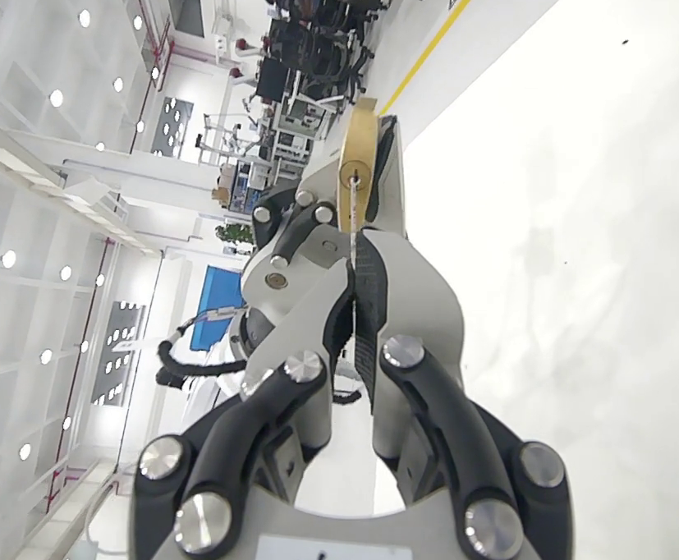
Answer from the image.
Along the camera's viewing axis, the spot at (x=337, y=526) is 0.07 meters out.
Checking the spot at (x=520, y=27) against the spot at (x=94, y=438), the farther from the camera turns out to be the spot at (x=94, y=438).
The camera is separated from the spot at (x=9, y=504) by 4.70 meters.
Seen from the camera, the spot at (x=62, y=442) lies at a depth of 5.76 meters.
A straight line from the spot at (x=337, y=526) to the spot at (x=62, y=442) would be 7.43 meters long.
